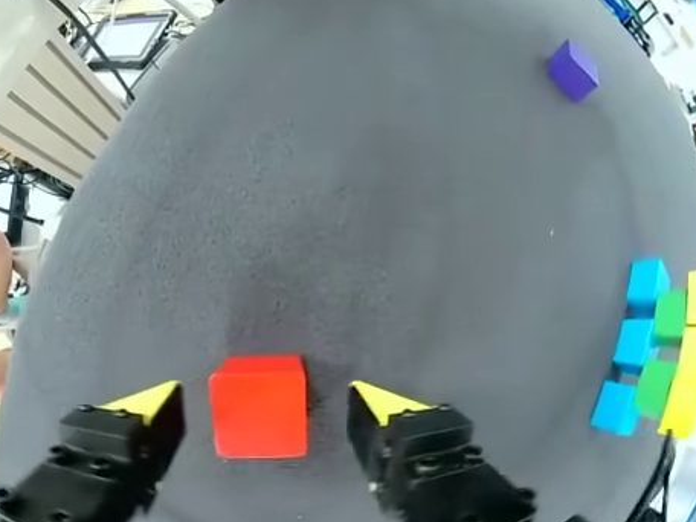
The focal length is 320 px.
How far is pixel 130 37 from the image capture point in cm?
55.3

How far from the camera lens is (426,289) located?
0.424 ft

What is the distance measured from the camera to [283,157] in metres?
0.126

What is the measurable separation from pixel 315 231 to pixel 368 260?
24 millimetres

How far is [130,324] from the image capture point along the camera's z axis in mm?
108

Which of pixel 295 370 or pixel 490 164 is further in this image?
pixel 490 164

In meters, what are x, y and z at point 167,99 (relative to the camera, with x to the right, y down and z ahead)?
(-0.081, -0.078, 0.121)

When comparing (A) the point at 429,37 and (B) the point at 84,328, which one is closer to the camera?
(B) the point at 84,328

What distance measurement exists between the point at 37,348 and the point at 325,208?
0.508ft

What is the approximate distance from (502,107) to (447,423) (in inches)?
6.19

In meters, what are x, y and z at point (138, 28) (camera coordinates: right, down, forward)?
(-0.511, -0.647, 0.559)

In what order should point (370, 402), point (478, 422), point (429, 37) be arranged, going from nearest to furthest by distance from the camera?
point (370, 402), point (478, 422), point (429, 37)

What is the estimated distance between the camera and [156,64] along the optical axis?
588mm

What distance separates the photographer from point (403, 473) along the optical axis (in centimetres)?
6.5

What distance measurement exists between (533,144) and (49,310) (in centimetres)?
26.2

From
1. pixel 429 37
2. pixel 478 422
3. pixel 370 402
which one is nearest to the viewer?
pixel 370 402

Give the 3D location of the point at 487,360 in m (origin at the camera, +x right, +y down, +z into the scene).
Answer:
(0.064, 0.043, 0.131)

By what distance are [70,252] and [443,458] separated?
0.536 ft

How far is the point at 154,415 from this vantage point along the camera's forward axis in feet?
0.230

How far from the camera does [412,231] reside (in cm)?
13.1

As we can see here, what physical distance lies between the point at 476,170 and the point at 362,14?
0.106 metres

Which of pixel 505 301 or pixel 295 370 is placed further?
pixel 505 301

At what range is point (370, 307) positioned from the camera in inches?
4.91
